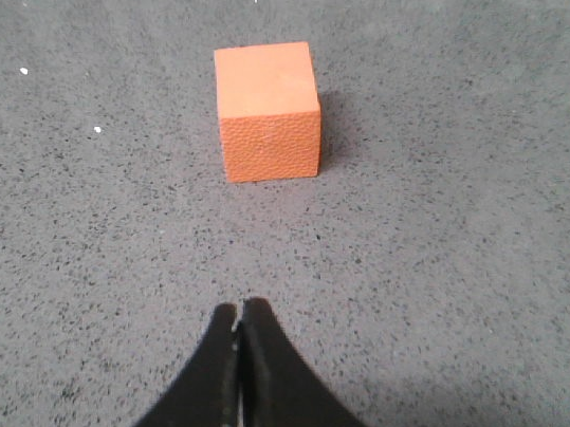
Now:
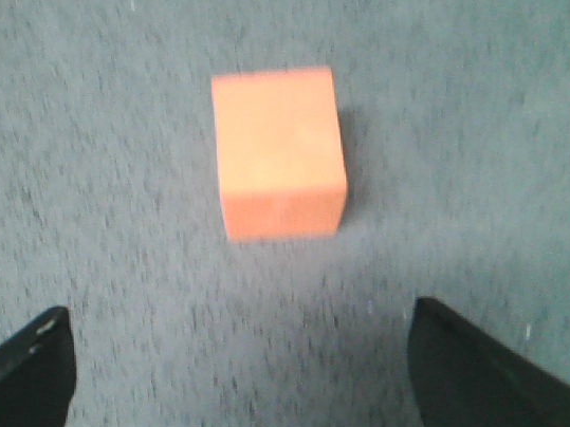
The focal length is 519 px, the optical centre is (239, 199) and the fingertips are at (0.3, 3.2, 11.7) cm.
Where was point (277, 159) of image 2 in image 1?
[264, 94]
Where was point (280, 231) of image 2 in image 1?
[270, 170]
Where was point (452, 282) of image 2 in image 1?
[417, 207]
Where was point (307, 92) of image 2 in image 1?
[288, 54]
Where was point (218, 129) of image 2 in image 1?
[218, 78]
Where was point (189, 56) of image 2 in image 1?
[198, 63]
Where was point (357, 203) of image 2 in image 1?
[335, 155]
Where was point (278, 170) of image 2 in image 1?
[265, 100]
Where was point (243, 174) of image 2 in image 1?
[237, 105]
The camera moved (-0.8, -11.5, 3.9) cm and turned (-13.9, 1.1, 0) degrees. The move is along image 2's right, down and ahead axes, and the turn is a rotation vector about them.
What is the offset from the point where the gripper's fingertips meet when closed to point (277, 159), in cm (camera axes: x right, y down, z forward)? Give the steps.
Match in image 1: (264, 94)
Lens distortion: small
With the camera's turn undone = (264, 94) rotated by (13.9, -1.1, 0) degrees = (256, -47)
Parallax in y = -47 - 159 = -206 px
Pixels from centre = -47 - 199 = -246 px
Depth = (focal length * move down - pixels from centre * move ahead) / parallax = (519 * (-11.5) - (-246) * 3.9) / (-206) = (-5968.5 - (-959.4)) / (-206) = -5009.1 / (-206) = 24.3 cm
Right of the camera = (x - centre x) * depth / focal length = (277 - 239) * 24.3 / 519 = 1.8 cm
Down from the camera = (y - centre y) * depth / focal length = (159 - 199) * 24.3 / 519 = -1.9 cm
From the fingertips = (right, down, depth) - fingertips = (1.8, -1.9, 24.3) - (0.3, 3.2, 11.7) = (1.5, -5.1, 12.6) cm
Between the fingers? no
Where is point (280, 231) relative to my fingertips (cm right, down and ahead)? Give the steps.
Match in image 1: (270, 170)
Lens distortion: small
With the camera's turn undone = (270, 170) rotated by (13.9, -1.1, 0) degrees = (261, 39)
Parallax in y = 39 - 231 = -192 px
Pixels from centre = 39 - 199 = -160 px
Depth = (focal length * move down - pixels from centre * move ahead) / parallax = (519 * (-11.5) - (-160) * 3.9) / (-192) = (-5968.5 - (-624)) / (-192) = -5344.5 / (-192) = 27.8 cm
Right of the camera = (x - centre x) * depth / focal length = (280 - 239) * 27.8 / 519 = 2.2 cm
Down from the camera = (y - centre y) * depth / focal length = (231 - 199) * 27.8 / 519 = 1.7 cm
From the fingertips = (right, down, depth) - fingertips = (2.2, 1.7, 27.8) - (0.3, 3.2, 11.7) = (1.9, -1.5, 16.1) cm
Between the fingers? no
